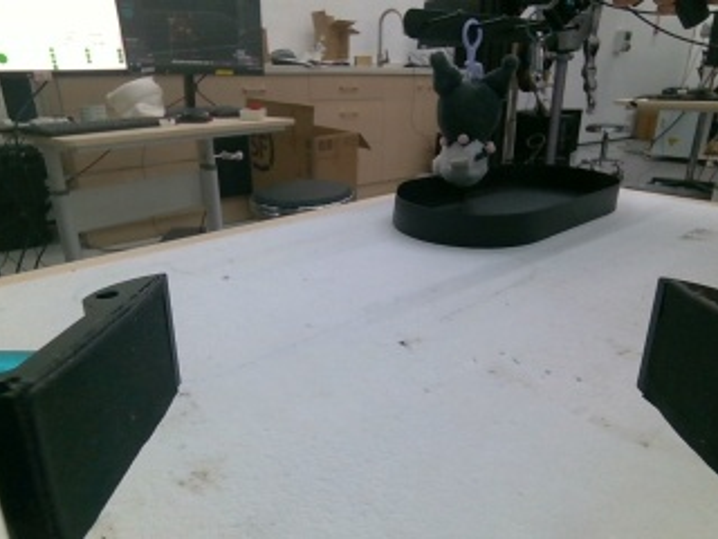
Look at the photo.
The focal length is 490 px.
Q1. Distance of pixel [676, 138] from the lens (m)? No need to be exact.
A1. approximately 4.3 m

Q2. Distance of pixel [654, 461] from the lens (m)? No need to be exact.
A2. approximately 0.2 m

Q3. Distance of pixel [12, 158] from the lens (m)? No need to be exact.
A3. approximately 2.2 m

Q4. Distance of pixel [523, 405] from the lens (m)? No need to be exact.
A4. approximately 0.2 m

